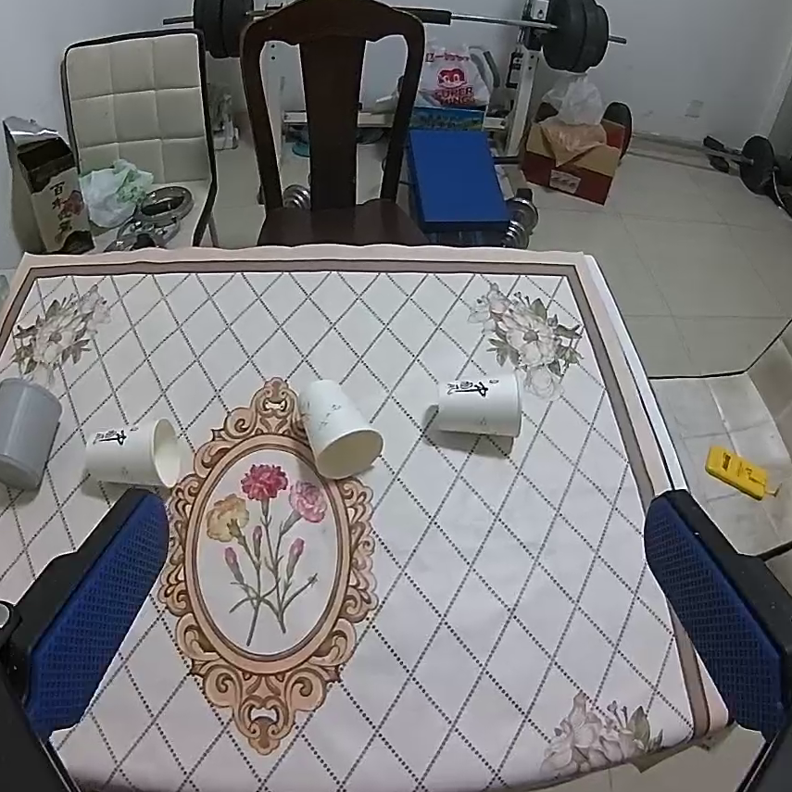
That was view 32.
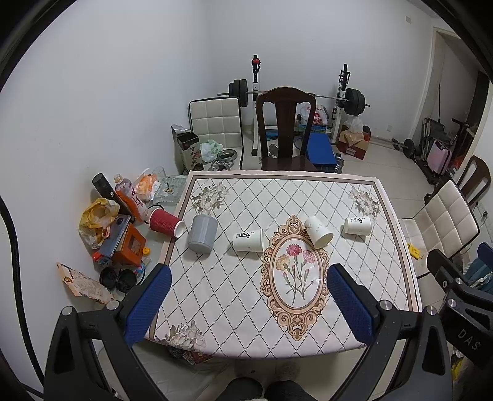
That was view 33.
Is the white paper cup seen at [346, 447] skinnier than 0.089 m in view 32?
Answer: yes
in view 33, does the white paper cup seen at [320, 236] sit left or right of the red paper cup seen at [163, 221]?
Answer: right
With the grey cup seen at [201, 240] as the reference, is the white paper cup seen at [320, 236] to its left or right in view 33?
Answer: right
